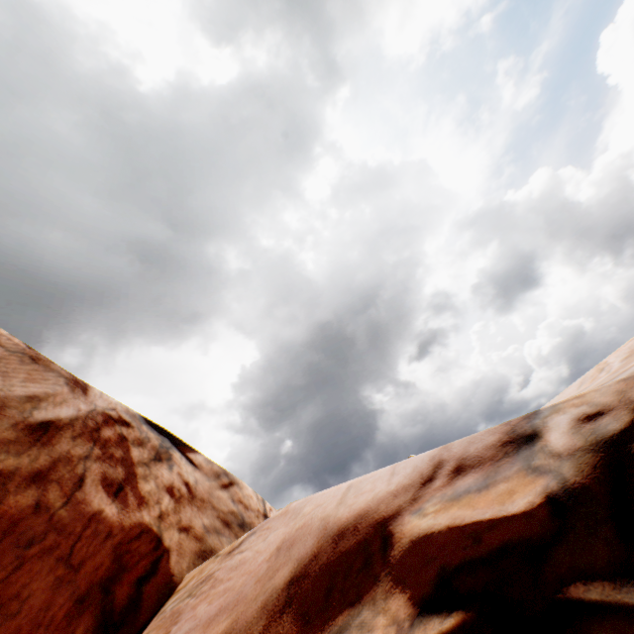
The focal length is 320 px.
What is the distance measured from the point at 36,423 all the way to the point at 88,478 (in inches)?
49.6

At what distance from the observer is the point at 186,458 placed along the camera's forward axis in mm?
7633

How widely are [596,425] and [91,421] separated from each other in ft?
24.8

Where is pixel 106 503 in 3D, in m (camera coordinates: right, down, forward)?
(-3.54, 3.14, 5.34)

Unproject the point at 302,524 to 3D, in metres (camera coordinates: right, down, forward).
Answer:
(-0.21, 2.97, 4.54)

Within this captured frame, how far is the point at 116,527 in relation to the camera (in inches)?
205

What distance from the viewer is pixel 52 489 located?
4848 mm

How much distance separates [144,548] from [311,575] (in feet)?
11.7

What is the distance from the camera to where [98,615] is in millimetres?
4465

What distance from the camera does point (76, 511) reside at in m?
4.92

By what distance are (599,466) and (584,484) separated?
8.0 inches

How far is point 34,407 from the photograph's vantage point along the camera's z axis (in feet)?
17.7

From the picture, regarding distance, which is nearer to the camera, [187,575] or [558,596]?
[558,596]

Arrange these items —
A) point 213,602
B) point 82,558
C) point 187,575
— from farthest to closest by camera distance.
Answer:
point 187,575
point 82,558
point 213,602

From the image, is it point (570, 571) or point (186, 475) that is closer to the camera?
point (570, 571)

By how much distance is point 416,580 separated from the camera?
7.74 ft

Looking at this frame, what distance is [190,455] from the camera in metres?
7.84

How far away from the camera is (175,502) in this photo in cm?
636

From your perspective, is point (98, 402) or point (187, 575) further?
point (98, 402)

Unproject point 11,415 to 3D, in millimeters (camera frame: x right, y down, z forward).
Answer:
(-4858, 1567, 5039)

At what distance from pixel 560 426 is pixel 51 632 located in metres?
6.54

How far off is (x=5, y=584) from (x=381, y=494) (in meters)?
4.91

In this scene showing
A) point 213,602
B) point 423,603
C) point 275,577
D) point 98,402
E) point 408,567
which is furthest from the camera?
point 98,402
